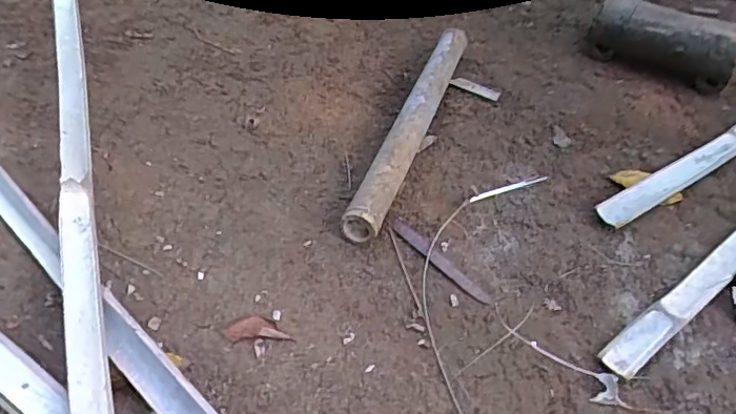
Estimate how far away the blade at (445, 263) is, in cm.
88.7
